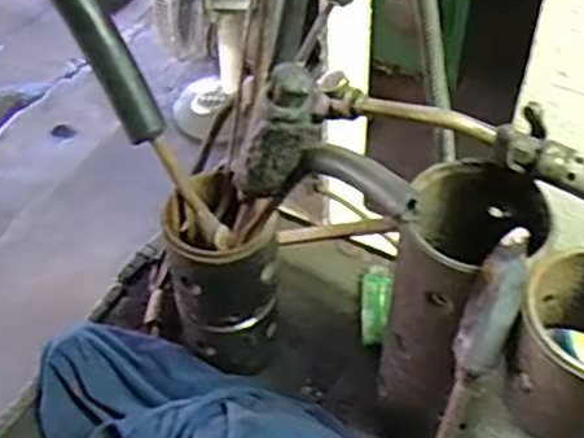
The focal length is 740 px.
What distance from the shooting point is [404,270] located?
0.469 m

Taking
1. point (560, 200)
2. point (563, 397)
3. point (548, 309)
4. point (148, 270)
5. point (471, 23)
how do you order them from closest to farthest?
1. point (563, 397)
2. point (548, 309)
3. point (148, 270)
4. point (560, 200)
5. point (471, 23)

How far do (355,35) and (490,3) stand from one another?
1.497m

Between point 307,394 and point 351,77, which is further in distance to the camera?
point 307,394

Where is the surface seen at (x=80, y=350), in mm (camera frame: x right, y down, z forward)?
(-173, 107, 614)

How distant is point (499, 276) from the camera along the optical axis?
38.7 centimetres

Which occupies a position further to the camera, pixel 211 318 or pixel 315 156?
pixel 211 318

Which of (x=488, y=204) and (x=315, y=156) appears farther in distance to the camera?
(x=488, y=204)

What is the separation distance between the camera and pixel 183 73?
2.311 meters

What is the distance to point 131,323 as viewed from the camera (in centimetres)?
68.9

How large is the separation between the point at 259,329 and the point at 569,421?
25.0cm

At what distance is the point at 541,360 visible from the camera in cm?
39.3

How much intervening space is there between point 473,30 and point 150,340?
1.589 meters

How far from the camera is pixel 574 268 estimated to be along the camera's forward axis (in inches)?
17.12

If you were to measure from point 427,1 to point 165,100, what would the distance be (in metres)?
1.868

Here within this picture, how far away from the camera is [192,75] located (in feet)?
7.426

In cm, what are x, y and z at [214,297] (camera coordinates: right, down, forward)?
(-5.6, 5.6, 53.5)

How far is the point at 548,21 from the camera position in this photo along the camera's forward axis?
2.128 ft

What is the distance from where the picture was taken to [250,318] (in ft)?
1.859

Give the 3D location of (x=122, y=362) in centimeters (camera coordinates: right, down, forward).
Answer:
(-14.0, 11.8, 62.3)

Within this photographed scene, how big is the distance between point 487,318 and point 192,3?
1715 mm

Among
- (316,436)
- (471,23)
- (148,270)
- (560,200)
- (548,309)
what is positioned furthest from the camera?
(471,23)

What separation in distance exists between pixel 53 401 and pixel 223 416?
15.7 centimetres
